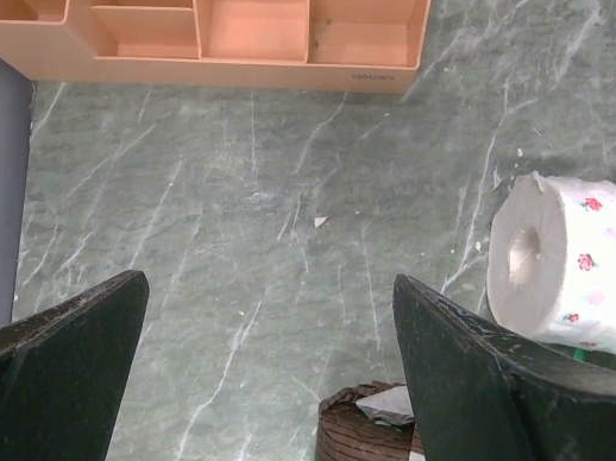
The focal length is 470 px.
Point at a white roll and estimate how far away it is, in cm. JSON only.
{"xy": [577, 278], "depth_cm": 24.9}
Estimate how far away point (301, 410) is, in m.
0.348
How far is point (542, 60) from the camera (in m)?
0.376
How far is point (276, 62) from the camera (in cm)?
34.3
